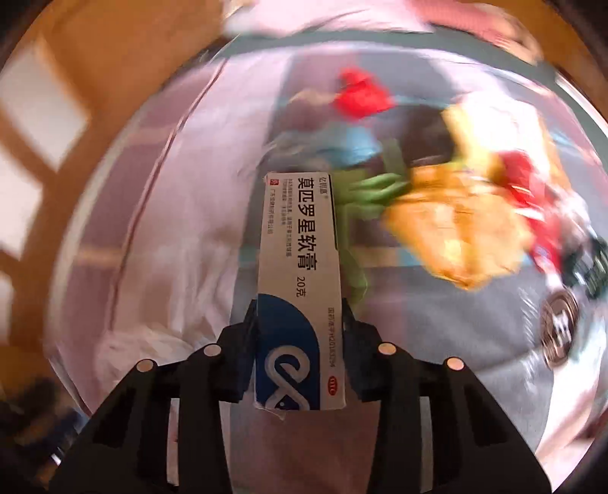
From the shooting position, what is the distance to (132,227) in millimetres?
217

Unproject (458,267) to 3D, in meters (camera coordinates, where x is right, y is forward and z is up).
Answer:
(0.093, 0.115, -0.012)

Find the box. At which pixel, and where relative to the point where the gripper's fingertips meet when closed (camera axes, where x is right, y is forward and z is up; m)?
(298,266), offset (-0.002, -0.015, 0.027)

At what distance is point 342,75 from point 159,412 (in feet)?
1.01

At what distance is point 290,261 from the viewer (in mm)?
116

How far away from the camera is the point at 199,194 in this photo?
21.3cm

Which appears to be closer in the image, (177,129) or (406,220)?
(406,220)

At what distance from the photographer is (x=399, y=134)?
0.20 metres

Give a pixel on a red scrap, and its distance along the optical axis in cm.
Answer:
[361,95], 19.4 cm

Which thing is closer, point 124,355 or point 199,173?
point 124,355

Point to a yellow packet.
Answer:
[456,228]

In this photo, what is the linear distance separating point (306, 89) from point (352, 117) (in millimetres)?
96

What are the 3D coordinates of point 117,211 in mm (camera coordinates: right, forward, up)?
(-237, 231, 45)

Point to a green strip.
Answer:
(365,190)

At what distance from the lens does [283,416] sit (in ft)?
0.41

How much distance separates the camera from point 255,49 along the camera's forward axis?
1.335ft

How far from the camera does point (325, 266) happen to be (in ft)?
0.37

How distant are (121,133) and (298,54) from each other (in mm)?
365

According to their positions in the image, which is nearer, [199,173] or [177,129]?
[199,173]

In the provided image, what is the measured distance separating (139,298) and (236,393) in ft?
0.57

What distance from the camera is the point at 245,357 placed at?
0.08 m
